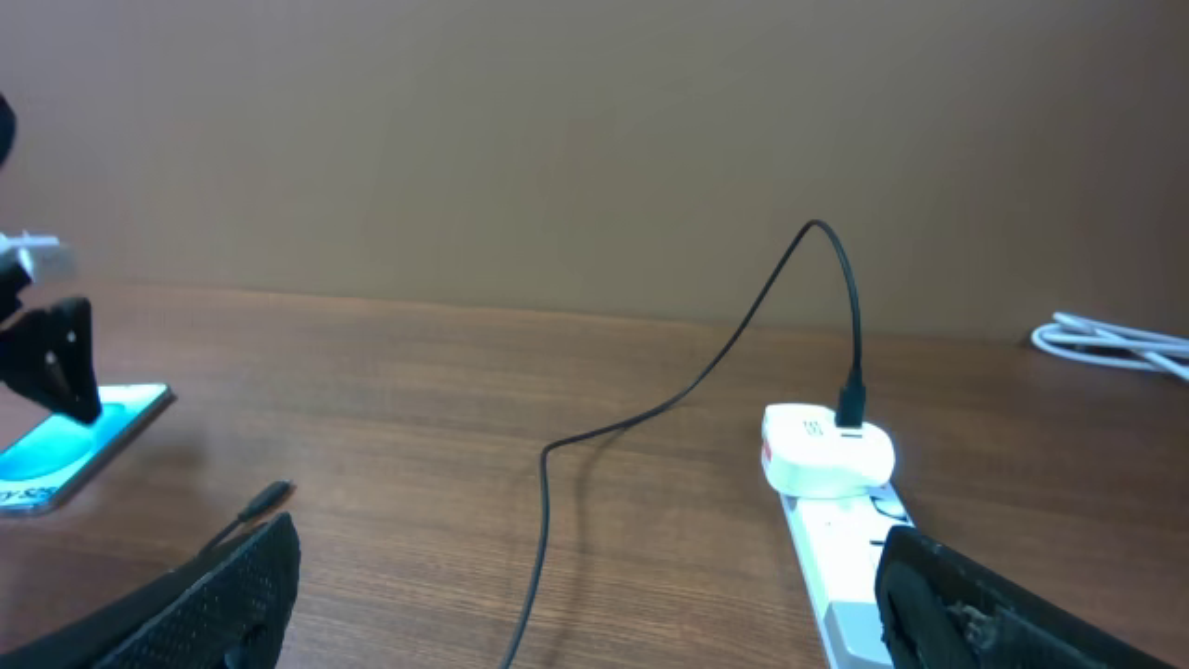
> Which way does the phone slide in the picture if it's pulled away from the white adapter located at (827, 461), right or left?
A. left
B. right
A
> Trimming one side off the image so that the white adapter is cut out, which side goes, the left or right?
A. left
B. right
B
> Where would you grab the phone, its right or left side, to pull it out toward the nearest side edge of the image?
A. left
B. right
A
